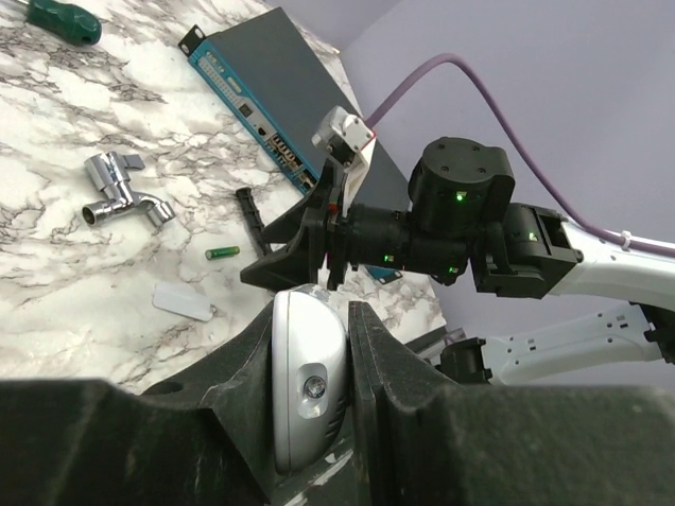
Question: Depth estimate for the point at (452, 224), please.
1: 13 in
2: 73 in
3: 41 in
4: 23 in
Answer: 1

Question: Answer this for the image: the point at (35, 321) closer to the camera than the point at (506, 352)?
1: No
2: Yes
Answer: 2

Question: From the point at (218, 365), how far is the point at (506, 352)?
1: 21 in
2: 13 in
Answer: 1

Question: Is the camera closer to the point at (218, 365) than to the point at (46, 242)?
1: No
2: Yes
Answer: 2

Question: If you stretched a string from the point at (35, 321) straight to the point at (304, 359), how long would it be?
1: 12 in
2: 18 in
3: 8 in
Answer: 1

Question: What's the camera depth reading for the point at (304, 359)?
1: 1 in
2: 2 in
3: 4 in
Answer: 3

